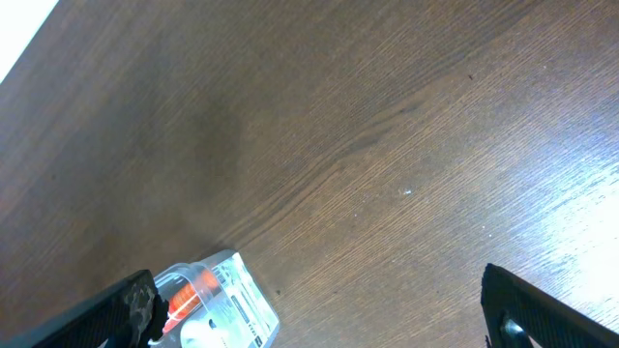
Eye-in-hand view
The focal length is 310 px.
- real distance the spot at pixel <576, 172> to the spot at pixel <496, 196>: 6.8 centimeters
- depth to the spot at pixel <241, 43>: 35.4 centimeters
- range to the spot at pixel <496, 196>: 29.5 centimeters
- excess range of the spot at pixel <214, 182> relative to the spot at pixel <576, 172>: 9.7 centimeters
